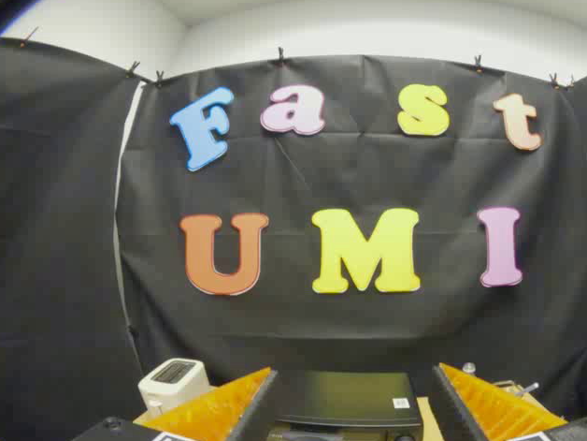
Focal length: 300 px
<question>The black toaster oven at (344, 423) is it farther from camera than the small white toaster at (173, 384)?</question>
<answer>no</answer>
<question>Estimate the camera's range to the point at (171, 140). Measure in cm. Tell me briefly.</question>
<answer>The point at (171, 140) lies at roughly 113.8 cm from the camera.</answer>
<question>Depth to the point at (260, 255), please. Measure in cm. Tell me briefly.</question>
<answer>Looking through the camera, the point at (260, 255) is about 99.0 cm away.</answer>
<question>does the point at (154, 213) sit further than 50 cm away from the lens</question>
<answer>yes</answer>
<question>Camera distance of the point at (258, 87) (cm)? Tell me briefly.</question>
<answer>The point at (258, 87) lies at roughly 110.9 cm from the camera.</answer>
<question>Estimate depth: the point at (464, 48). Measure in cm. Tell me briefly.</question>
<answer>The depth of the point at (464, 48) is 97.9 cm.</answer>
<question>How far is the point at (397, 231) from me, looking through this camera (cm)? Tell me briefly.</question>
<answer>The range from the camera to the point at (397, 231) is 92.8 cm.</answer>
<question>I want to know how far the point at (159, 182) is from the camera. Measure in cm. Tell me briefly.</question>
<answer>The point at (159, 182) has a depth from the camera of 109.6 cm.</answer>
